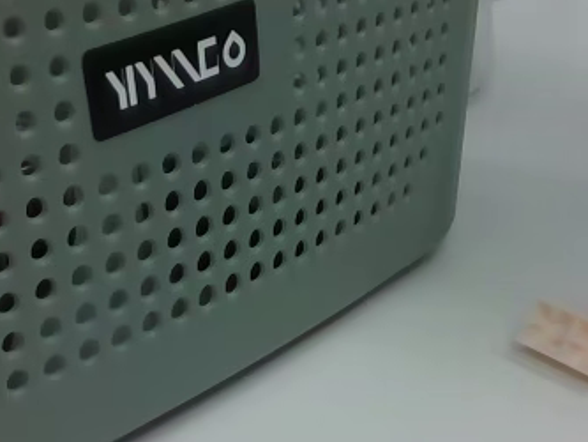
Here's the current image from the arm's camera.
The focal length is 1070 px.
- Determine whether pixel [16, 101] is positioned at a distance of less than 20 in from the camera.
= yes
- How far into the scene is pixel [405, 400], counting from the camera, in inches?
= 12.6
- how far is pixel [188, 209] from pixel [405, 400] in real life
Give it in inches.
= 3.6
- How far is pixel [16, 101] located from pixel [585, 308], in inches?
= 8.7
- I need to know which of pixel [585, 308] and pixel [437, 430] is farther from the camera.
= pixel [585, 308]
